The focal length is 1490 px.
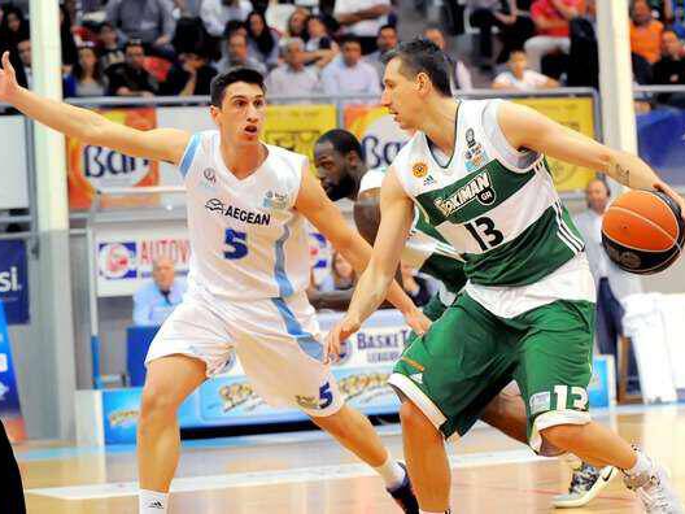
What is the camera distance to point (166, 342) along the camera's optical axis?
6.60m

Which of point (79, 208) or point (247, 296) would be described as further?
point (79, 208)

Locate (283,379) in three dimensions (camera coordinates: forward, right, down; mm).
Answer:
(6872, -273, 566)

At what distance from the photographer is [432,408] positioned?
591cm

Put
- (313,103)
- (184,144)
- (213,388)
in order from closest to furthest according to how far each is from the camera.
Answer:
(184,144) < (213,388) < (313,103)

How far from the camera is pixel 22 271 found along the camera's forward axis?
14.8 meters

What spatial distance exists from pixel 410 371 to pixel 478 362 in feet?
0.91

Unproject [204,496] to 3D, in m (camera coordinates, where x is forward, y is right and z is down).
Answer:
(8.83, -0.82, 1.42)

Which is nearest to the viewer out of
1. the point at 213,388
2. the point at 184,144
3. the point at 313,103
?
the point at 184,144

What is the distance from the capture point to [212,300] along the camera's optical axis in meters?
6.82

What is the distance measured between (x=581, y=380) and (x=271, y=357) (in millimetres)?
1621

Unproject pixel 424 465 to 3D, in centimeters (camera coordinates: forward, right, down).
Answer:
(598, 33, 84)

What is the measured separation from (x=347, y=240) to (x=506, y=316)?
986 millimetres

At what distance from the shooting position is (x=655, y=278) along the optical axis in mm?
17137

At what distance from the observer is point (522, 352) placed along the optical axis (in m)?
5.96

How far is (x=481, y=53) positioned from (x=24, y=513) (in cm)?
1312

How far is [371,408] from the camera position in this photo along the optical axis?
13631 millimetres

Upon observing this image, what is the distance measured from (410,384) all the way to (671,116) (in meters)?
11.8

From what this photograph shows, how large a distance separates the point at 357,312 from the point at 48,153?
9.28 metres

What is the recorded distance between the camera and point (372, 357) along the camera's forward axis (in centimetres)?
1381

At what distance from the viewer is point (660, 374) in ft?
48.9

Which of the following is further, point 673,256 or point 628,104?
point 628,104
